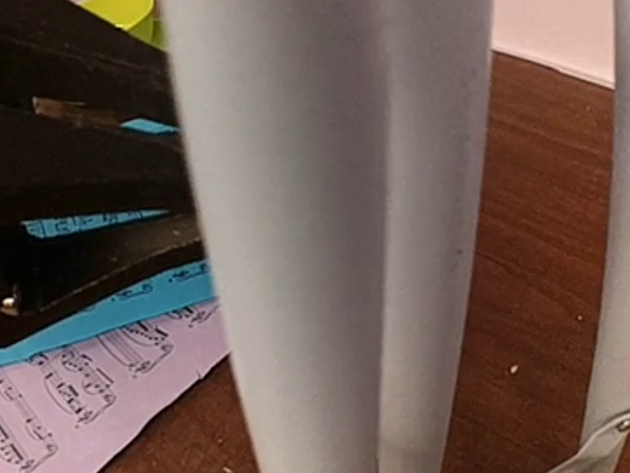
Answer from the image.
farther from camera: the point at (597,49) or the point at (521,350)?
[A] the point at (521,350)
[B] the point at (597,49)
[B] the point at (597,49)
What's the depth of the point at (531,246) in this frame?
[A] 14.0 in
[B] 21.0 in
[A] 14.0 in
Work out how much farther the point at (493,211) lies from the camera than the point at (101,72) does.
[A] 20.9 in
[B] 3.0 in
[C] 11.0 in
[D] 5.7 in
[C] 11.0 in
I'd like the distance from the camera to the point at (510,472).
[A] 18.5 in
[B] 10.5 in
[B] 10.5 in
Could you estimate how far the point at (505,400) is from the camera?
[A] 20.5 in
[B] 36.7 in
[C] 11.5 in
[C] 11.5 in
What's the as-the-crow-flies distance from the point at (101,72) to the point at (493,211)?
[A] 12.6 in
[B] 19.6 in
[A] 12.6 in
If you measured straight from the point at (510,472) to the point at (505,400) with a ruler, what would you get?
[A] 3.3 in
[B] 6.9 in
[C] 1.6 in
[C] 1.6 in
